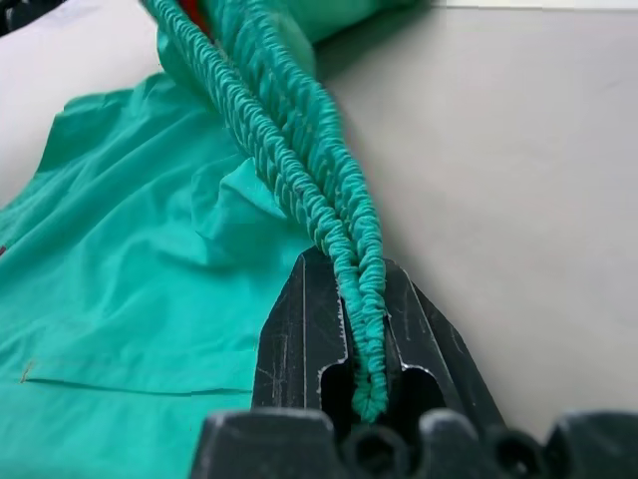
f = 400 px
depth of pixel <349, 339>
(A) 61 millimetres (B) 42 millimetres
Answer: A
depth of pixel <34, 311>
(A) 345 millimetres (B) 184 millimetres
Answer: B
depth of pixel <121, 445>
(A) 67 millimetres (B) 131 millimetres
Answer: B
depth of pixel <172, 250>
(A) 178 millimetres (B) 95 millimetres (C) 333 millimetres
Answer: A
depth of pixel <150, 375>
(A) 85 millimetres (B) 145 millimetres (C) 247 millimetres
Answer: B
